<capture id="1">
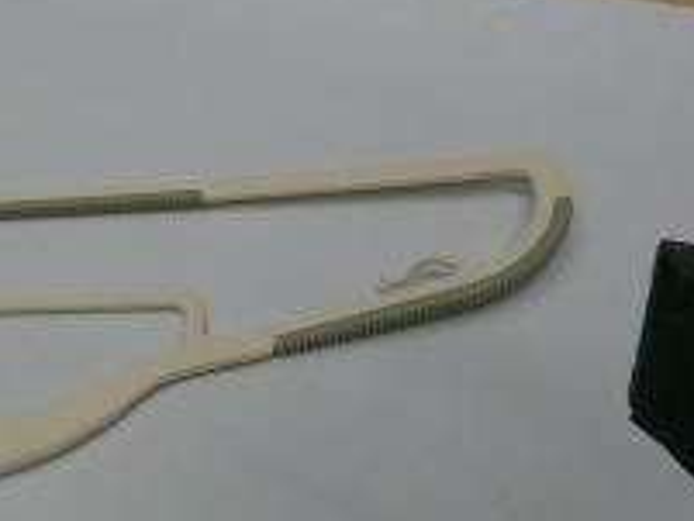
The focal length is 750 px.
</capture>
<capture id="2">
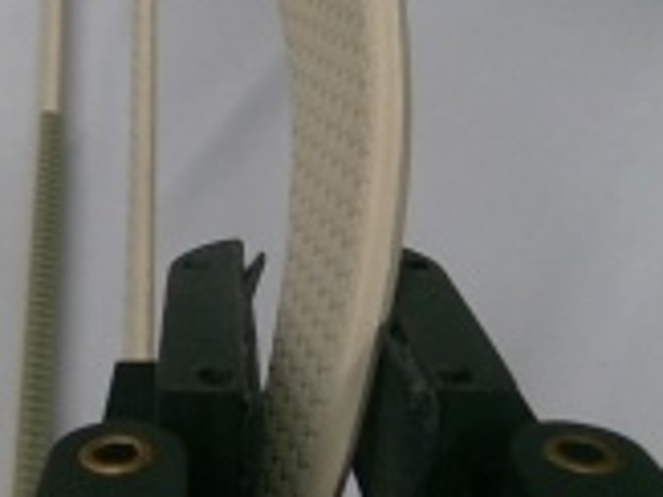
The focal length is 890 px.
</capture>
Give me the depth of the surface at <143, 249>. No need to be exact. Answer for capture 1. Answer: 27 cm.
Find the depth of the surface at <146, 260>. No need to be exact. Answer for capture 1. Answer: 26 cm.
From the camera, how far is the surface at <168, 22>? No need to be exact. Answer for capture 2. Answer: 24 cm.
